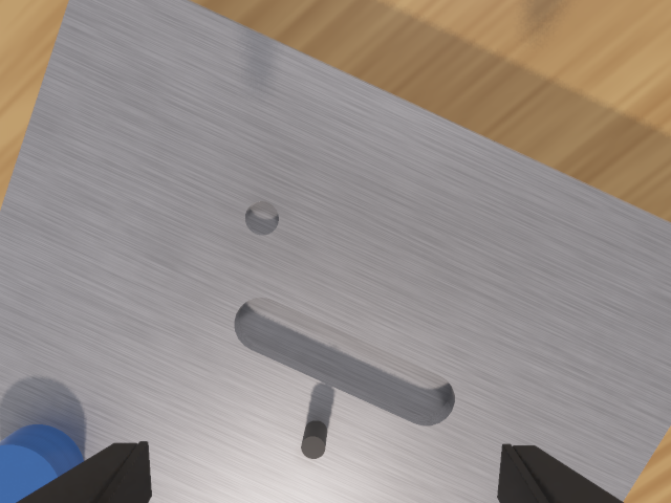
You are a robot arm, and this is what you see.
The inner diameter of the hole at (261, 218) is 1.0 cm.
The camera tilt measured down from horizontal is 81°.
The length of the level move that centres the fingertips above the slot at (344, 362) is 0.2 cm.
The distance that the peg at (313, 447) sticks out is 0.9 cm.
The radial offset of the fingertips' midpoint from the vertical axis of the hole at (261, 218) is 4.9 cm.
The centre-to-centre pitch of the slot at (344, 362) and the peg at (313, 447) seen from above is 2.5 cm.
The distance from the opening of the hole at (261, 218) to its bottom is 0.3 cm.
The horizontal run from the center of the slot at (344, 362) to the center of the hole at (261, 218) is 5.1 cm.
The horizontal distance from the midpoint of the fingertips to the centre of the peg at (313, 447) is 2.5 cm.
